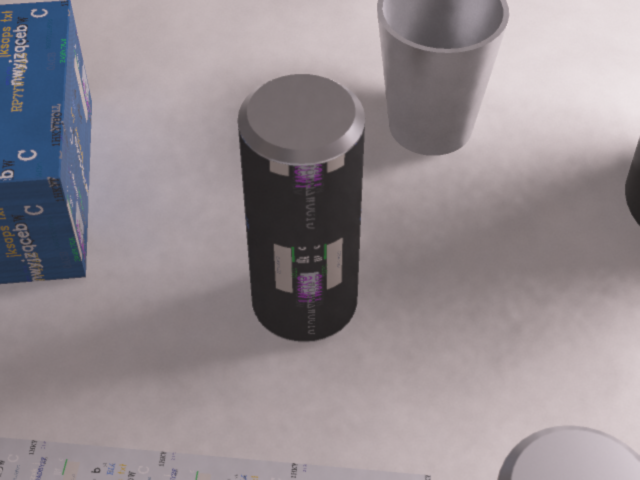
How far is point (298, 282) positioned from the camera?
0.514 meters

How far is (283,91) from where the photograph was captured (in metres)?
0.475

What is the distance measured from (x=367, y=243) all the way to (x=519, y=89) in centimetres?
15.1

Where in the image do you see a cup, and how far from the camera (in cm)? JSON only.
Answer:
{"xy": [436, 77], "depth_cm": 58.2}

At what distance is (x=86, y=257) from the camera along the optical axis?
58.9 cm

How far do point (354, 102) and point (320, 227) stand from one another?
0.056 m

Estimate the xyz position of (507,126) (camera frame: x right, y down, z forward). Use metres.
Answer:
(0.108, -0.065, 0.652)

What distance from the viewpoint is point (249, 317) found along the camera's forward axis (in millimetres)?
566

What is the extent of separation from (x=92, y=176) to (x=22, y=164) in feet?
0.327

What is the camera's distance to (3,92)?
55.9cm

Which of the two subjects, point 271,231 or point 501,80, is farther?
point 501,80

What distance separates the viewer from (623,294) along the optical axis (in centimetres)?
57.5

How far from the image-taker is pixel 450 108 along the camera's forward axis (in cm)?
60.3

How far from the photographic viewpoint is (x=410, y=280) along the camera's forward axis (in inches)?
22.86

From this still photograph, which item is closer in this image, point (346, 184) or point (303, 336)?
point (346, 184)

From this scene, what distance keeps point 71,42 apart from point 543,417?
308mm

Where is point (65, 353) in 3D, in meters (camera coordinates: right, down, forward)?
(-0.124, 0.055, 0.552)

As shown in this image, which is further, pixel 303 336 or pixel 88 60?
pixel 88 60
